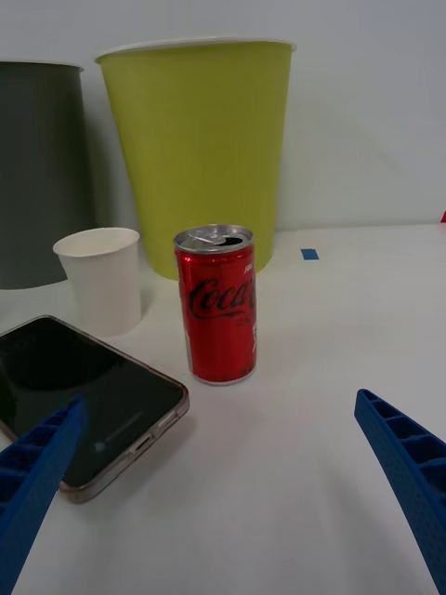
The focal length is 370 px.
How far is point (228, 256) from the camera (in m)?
0.215
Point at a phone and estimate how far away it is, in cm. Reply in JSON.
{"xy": [125, 407], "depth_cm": 19.8}
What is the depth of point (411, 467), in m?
0.100
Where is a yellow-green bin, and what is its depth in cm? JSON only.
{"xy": [190, 133], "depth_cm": 33.2}
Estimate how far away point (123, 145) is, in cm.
38.1
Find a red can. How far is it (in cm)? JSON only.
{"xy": [217, 275], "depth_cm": 21.9}
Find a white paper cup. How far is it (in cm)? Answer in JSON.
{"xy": [102, 273], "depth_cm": 29.6}
